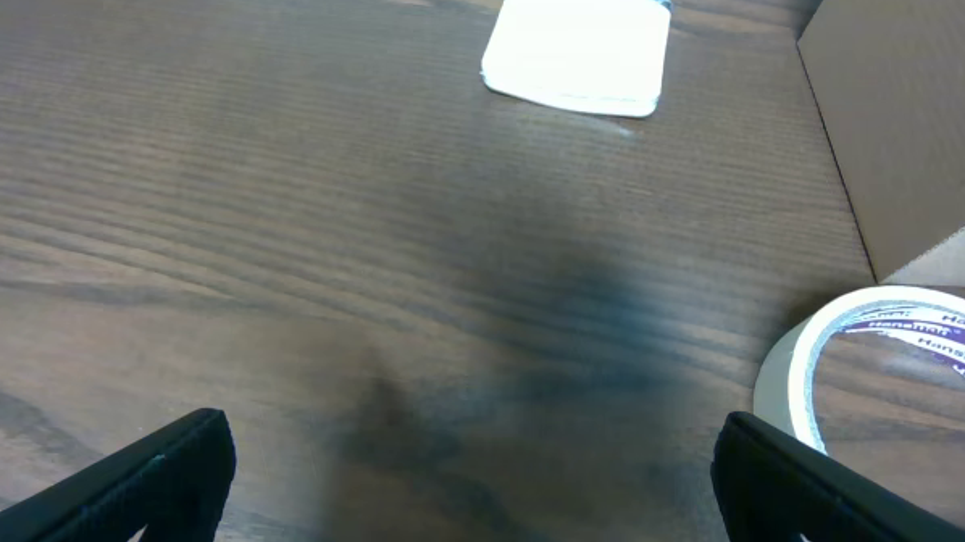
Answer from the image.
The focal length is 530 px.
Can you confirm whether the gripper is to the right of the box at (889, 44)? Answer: no
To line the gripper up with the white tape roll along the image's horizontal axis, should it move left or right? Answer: right
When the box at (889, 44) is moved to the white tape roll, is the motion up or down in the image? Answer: down
